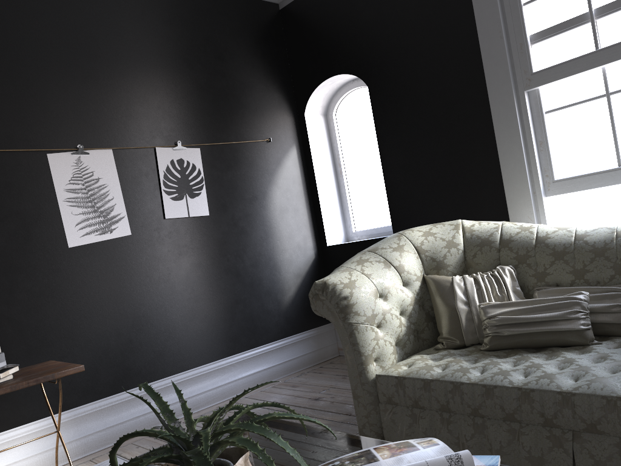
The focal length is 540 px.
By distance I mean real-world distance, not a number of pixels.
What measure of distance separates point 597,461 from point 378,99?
3.33m

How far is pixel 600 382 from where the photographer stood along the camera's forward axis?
81.0 inches

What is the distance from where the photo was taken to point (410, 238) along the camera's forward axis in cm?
334

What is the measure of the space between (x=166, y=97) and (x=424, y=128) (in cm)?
209

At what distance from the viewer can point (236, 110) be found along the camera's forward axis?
4.82 metres

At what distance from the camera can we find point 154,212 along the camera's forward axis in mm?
4177

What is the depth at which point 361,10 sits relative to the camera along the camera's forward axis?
460 cm

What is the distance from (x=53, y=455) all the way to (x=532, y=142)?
374 centimetres

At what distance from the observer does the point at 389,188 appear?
15.2 ft

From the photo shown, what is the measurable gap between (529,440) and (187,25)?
405 centimetres

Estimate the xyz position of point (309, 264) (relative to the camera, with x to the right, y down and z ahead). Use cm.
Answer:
(-1, 20, 521)

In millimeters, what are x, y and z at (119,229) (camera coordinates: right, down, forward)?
(-1409, -109, 3971)

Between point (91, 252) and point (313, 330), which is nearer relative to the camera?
point (91, 252)

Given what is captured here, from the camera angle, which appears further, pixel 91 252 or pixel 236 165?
pixel 236 165

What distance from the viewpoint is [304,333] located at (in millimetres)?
5067

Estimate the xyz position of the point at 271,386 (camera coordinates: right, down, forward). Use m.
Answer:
(-0.33, 1.21, 4.56)

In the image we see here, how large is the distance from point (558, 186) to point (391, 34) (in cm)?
187

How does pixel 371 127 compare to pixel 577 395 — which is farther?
pixel 371 127

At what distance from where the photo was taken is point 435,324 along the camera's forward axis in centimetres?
323

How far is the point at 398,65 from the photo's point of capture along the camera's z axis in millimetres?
4399

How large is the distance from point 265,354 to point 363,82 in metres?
2.67

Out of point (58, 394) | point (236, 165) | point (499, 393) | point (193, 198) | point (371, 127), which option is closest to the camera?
point (499, 393)

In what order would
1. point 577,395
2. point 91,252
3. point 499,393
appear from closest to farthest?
point 577,395 → point 499,393 → point 91,252
